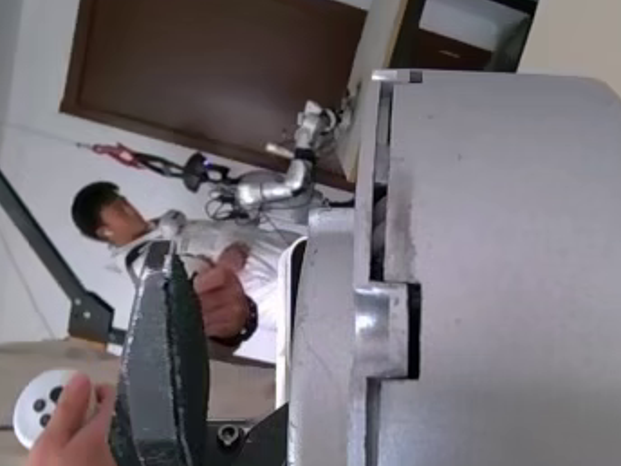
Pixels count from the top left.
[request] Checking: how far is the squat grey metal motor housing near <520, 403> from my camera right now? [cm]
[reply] 5.8 centimetres
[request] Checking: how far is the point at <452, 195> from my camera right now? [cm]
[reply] 6.7 centimetres
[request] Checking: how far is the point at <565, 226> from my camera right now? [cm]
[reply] 6.3 centimetres
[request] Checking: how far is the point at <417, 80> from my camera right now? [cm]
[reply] 8.2 centimetres
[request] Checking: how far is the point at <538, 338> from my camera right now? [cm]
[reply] 5.9 centimetres
